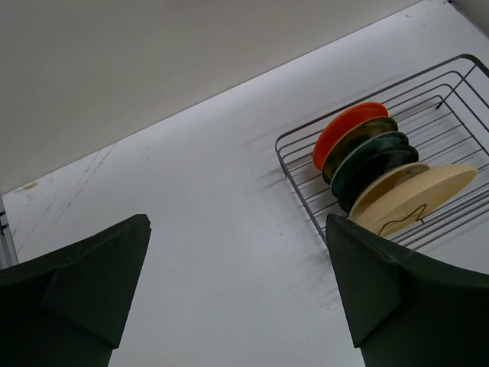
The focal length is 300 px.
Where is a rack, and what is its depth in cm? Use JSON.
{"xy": [438, 106], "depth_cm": 62.0}
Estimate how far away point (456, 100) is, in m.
0.63
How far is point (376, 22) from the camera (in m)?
0.70
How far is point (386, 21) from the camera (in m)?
0.70
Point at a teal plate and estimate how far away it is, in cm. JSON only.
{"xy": [367, 149], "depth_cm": 45.4}
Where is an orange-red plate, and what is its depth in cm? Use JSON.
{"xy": [362, 112], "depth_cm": 47.4}
